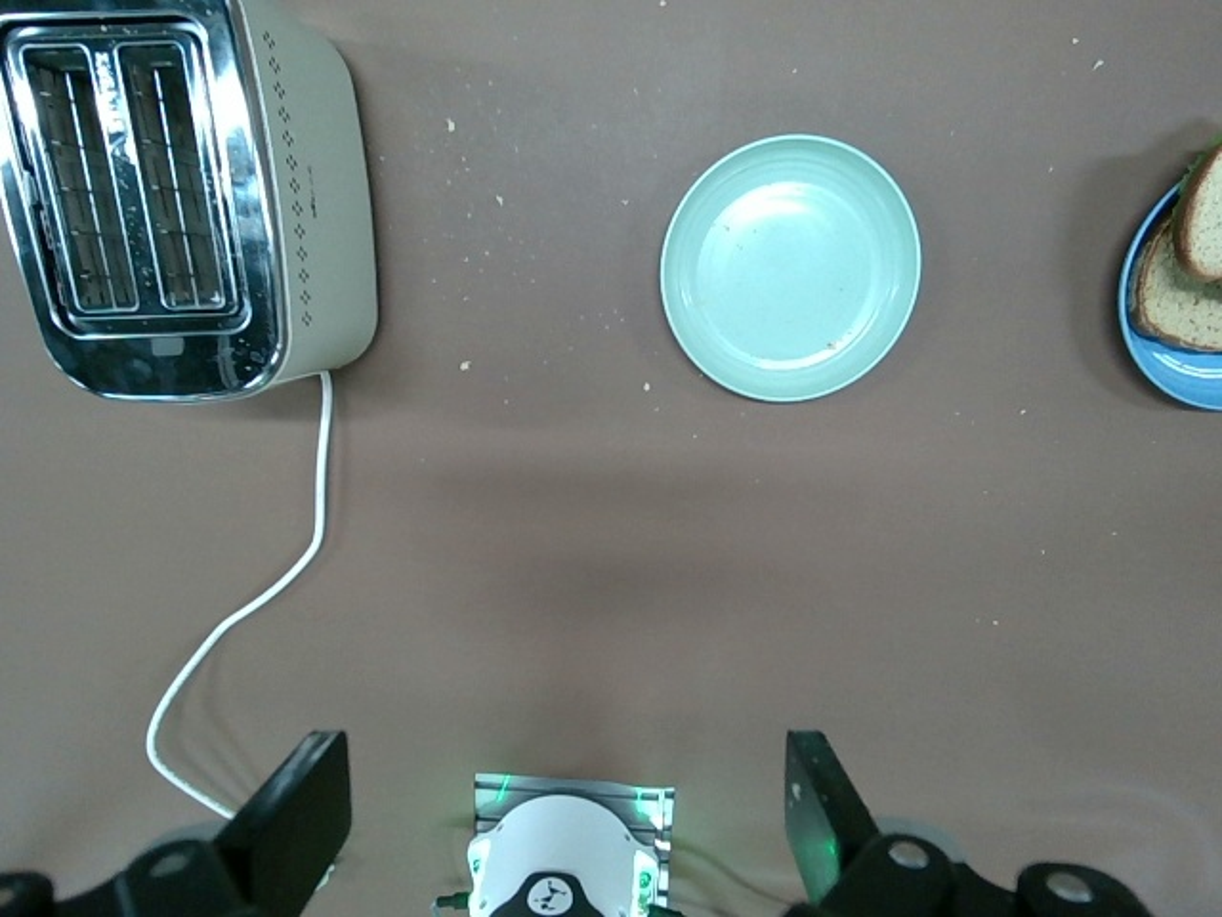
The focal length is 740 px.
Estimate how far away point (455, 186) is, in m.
0.577
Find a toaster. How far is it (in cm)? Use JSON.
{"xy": [184, 176], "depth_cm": 43.0}
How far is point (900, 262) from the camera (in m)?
0.567
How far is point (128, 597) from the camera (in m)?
0.681
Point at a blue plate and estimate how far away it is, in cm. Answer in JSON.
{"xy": [791, 253], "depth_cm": 57.7}
